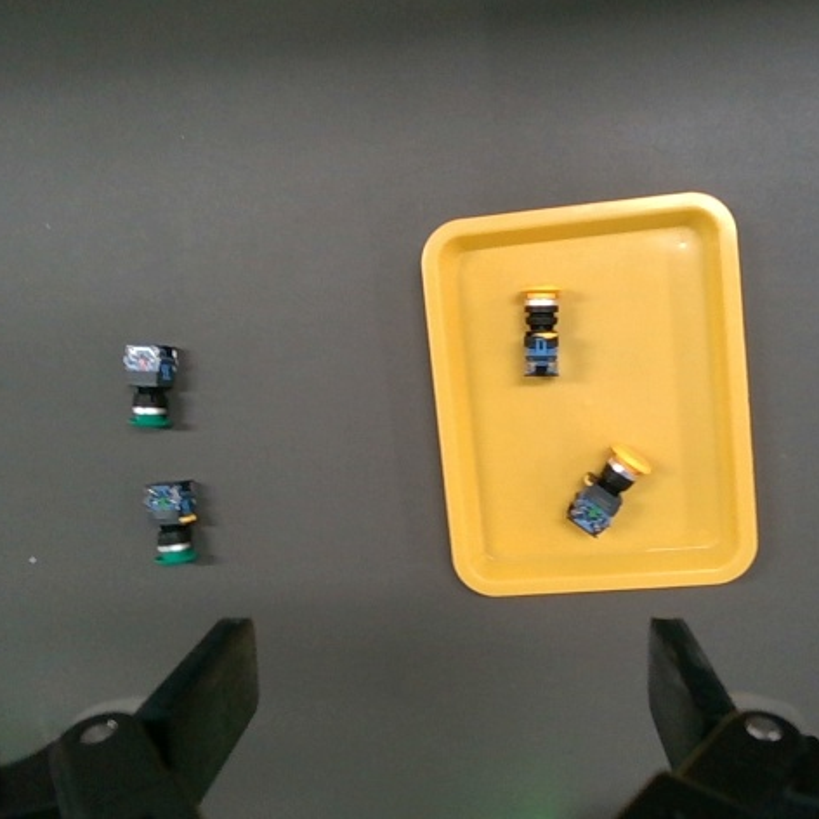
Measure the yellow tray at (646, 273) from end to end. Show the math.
True size ~ 33.2 cm
Edge pixels: (575, 206), (607, 588)
Size in the image = sqrt((607 - 575)**2 + (588 - 206)**2) = 383 px
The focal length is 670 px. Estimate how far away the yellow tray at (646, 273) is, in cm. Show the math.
Distance = focal length * true size / size in the image = 670 * 33.2 / 383 = 58.1 cm
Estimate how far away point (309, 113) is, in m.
0.612
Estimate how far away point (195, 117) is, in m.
0.625
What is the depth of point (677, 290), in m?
0.584
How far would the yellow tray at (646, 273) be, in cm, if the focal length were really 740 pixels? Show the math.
Distance = focal length * true size / size in the image = 740 * 33.2 / 383 = 64.1 cm
